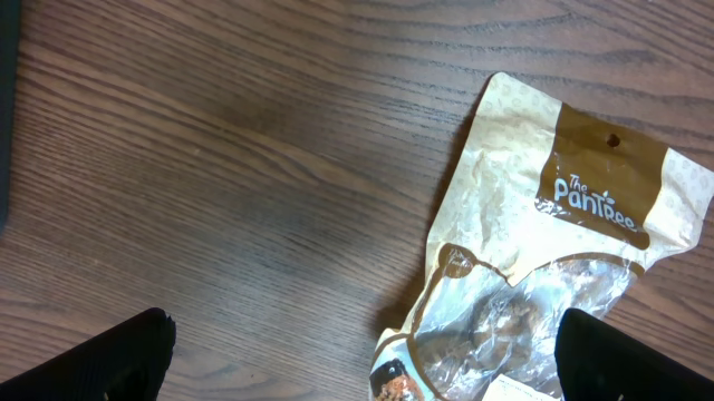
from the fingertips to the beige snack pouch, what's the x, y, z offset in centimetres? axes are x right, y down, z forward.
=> 11.8, -3.3, 9.8
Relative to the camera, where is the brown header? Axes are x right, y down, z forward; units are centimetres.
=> 13.2, -1.4, 19.6
